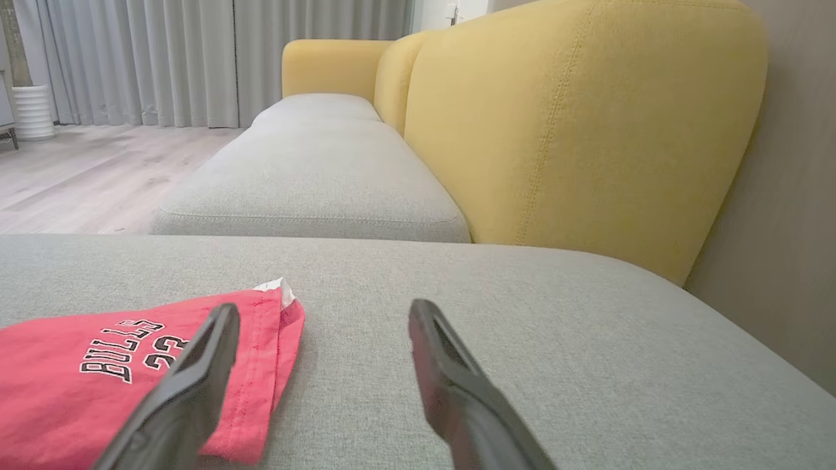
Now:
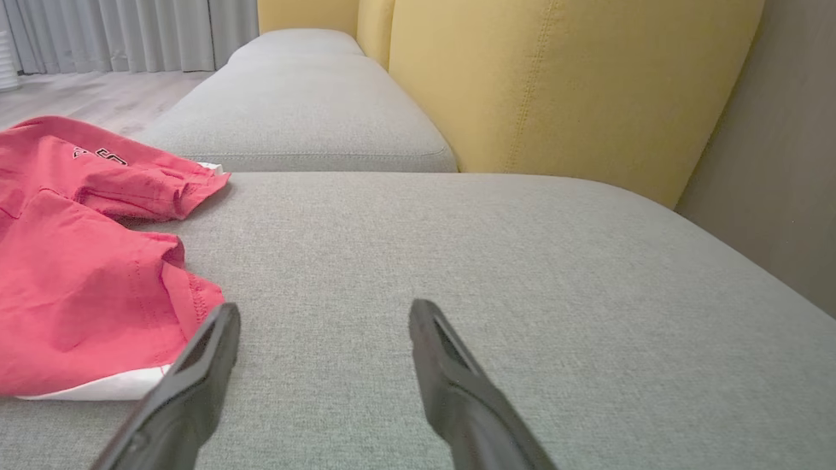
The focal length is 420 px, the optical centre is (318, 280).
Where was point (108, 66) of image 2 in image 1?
[138, 120]
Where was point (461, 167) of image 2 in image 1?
[474, 235]
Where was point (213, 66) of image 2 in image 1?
[238, 123]
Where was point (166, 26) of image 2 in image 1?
[195, 85]
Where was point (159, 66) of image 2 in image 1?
[186, 121]
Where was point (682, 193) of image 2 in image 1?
[692, 267]
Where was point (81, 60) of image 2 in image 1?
[114, 113]
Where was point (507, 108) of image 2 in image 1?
[518, 182]
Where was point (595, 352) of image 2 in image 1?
[604, 439]
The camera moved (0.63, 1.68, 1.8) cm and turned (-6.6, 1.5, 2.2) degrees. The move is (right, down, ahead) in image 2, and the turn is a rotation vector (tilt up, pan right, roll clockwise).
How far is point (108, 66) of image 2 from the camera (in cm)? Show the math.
Match in image 1: (138, 120)
Lens distortion: small
With the camera's turn undone = (138, 120) rotated by (6.6, -1.5, -2.2) degrees = (108, 67)
Shift in y = 67 − 66 = 1 px, too small to triangulate
Estimated depth ≈ 355.1 cm
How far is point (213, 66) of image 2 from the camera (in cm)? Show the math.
Match in image 1: (238, 123)
Lens distortion: small
With the camera's turn undone = (238, 123) rotated by (6.6, -1.5, -2.2) degrees = (215, 68)
Shift in x = 215 − 213 = 2 px, too small to triangulate
Estimated depth ≈ 356.7 cm
